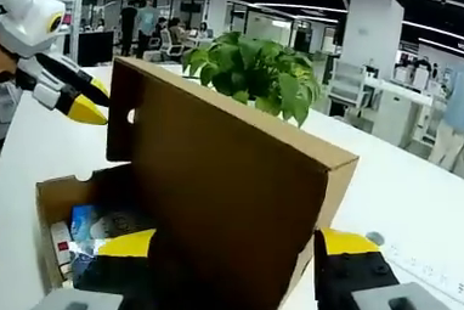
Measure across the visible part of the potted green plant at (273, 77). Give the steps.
True size ≈ 35.1 cm
Edge pixels: (199, 48), (317, 95)
Size in the image = sqrt((317 - 199)^2 + (95 - 48)^2) = 127 px
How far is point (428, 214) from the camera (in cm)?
45.1
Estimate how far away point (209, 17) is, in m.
5.363
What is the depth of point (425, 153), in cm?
231.8
